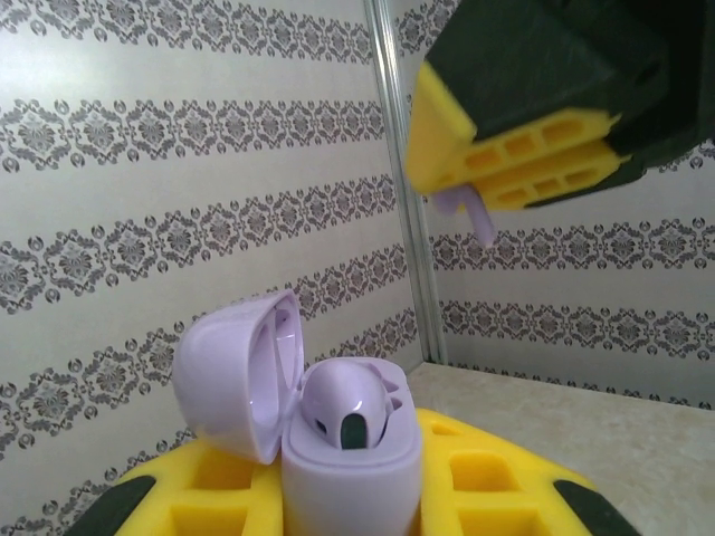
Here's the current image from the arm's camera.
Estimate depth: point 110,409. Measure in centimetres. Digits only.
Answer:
49.3
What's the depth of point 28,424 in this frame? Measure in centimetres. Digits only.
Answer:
43.8
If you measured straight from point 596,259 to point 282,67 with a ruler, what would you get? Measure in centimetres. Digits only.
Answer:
56.2
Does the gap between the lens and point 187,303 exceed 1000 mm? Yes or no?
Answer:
No
